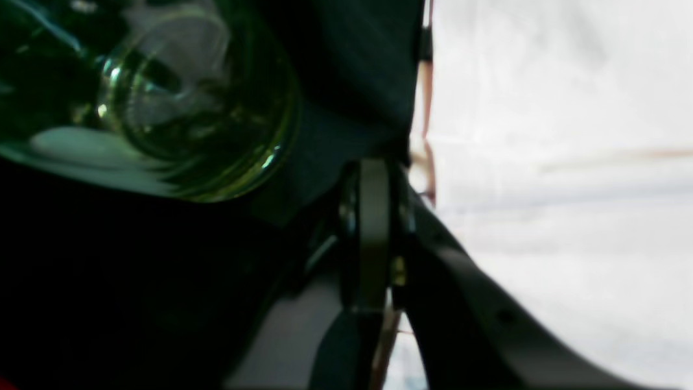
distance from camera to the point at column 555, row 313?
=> Approx. 155 mm.
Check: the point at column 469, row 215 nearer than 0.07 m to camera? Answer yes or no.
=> No.
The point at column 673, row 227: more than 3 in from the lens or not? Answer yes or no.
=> Yes.
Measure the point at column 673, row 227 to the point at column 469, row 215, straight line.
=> Approx. 92 mm.
